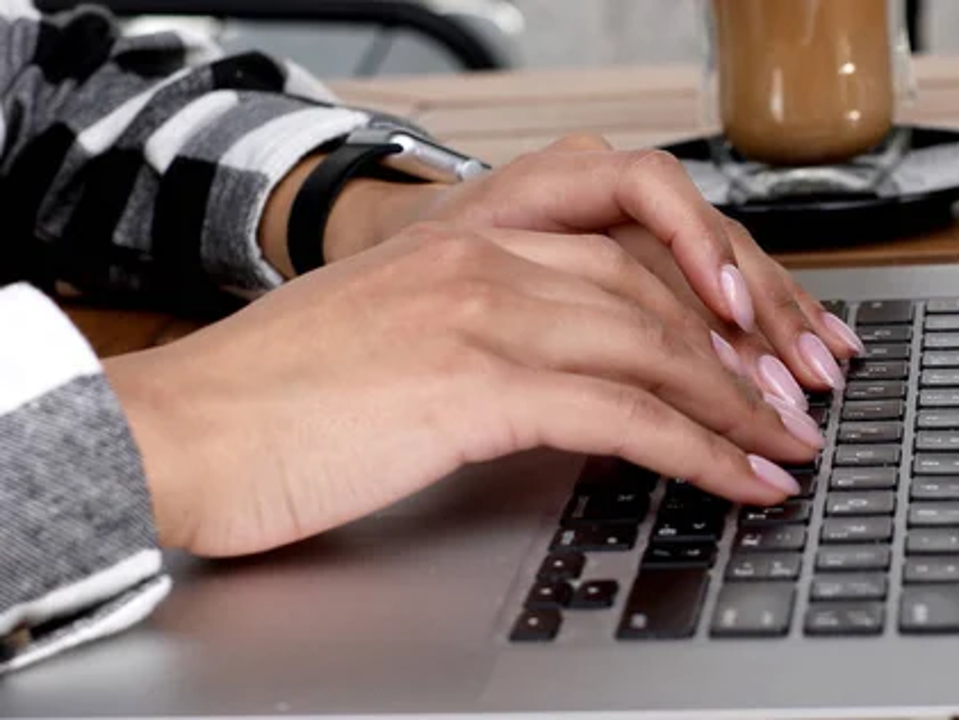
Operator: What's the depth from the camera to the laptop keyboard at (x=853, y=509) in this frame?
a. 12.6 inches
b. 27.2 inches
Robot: b.
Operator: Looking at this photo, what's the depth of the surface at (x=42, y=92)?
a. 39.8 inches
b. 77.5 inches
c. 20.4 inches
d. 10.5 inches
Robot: a.
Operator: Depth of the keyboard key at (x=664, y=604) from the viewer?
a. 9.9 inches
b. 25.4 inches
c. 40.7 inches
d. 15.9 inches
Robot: b.
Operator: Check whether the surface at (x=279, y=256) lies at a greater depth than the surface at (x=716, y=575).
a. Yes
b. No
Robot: a.
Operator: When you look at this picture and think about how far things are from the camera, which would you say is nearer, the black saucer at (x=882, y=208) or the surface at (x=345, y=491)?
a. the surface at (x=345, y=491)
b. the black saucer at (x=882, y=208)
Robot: a.
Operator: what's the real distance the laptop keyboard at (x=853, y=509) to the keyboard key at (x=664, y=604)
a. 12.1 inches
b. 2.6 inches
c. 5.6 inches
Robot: b.
